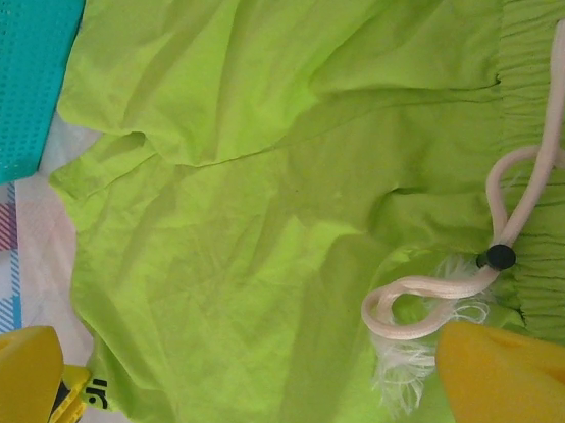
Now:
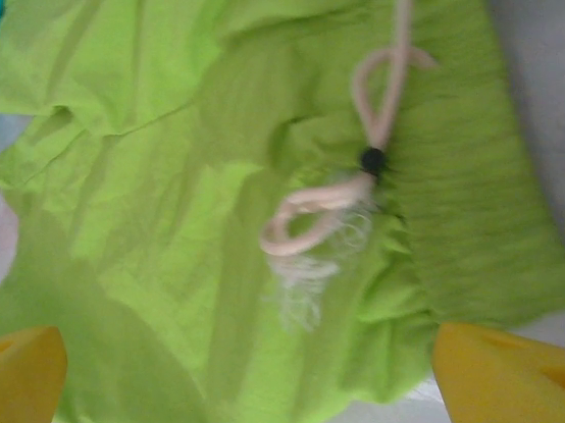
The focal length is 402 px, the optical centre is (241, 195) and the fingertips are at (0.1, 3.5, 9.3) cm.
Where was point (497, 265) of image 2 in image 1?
out of view
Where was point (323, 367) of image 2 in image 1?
out of view
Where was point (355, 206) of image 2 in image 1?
[473, 297]
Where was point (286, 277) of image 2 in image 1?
[389, 358]
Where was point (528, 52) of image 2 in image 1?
out of view
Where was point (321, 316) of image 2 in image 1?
[423, 400]
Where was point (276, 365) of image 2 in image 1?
out of view
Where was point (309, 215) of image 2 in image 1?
[419, 298]
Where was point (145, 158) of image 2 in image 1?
[221, 194]
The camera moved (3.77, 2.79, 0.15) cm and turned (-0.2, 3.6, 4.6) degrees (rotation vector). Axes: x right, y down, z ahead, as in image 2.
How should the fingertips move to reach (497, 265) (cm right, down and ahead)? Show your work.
In image 1: out of view, so can't triangulate
Depth by eye ≈ 14.0 cm
Right of the camera = (x − centre x) × depth / focal length = (497 − 241) × 14.0 / 402 = 8.9 cm
Down from the camera = (y − centre y) × depth / focal length = (265 − 195) × 14.0 / 402 = 2.4 cm
Offset = (right, down, depth) − fingertips = (8.9, 2.4, 14.0) − (0.1, 3.5, 9.3) = (8.8, -1.1, 4.7) cm
Would the fingertips close on that exact spot? no
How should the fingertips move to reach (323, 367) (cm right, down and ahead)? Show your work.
In image 1: out of view, so can't triangulate
Depth by eye ≈ 17.4 cm
Right of the camera = (x − centre x) × depth / focal length = (323 − 241) × 17.4 / 402 = 3.5 cm
Down from the camera = (y − centre y) × depth / focal length = (367 − 195) × 17.4 / 402 = 7.4 cm
Offset = (right, down, depth) − fingertips = (3.5, 7.4, 17.4) − (0.1, 3.5, 9.3) = (3.4, 3.9, 8.1) cm
Would the fingertips close on that exact spot? no
